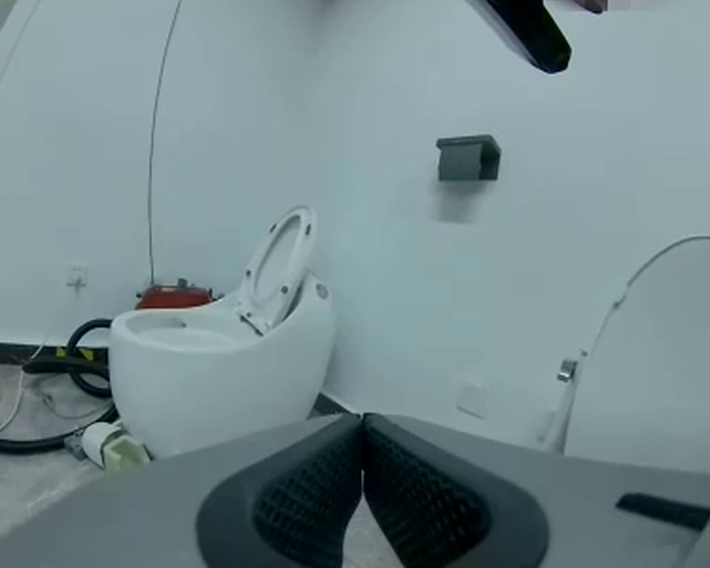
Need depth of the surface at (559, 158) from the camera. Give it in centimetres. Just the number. 70.7
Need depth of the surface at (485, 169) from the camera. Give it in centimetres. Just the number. 84.7
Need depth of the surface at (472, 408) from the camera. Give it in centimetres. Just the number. 83.5
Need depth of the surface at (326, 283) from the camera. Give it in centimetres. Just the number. 132.0
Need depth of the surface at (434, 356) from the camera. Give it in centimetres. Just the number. 94.3
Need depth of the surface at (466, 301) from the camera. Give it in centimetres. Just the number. 88.3
